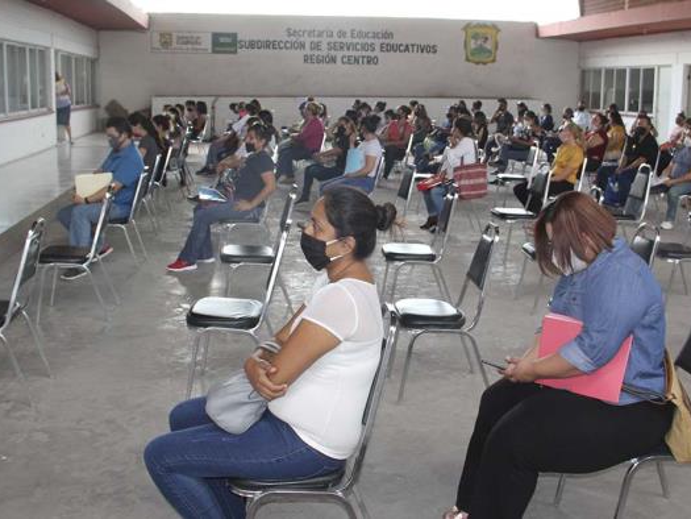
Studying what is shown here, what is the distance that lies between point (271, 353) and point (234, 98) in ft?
69.5

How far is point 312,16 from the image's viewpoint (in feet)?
76.4

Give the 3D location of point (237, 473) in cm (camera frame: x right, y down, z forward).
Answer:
(-28, 56, 247)

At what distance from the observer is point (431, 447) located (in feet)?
12.1

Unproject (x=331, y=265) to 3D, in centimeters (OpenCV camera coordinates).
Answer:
(-4, 2, 259)

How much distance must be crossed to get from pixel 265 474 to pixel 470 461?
73 cm

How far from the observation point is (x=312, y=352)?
2376mm

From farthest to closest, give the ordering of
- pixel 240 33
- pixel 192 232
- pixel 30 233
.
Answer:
pixel 240 33, pixel 192 232, pixel 30 233

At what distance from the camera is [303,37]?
921 inches

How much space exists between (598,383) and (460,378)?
1960 mm

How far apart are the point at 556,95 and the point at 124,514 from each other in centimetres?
2260

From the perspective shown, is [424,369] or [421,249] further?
[421,249]

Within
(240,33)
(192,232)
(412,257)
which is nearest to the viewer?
(412,257)

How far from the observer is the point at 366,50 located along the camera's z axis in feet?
77.4

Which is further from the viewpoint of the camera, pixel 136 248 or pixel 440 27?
pixel 440 27

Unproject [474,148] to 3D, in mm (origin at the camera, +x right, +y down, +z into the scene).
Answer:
(1236, -1066, 8998)

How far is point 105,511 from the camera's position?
3.12m

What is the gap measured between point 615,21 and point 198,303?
16286 millimetres

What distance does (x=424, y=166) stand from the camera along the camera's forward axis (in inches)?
471

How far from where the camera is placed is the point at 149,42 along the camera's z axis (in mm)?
23059

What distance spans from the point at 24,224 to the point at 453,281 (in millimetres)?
3777

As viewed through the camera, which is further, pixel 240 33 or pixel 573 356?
pixel 240 33

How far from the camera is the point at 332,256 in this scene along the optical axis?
2587 mm
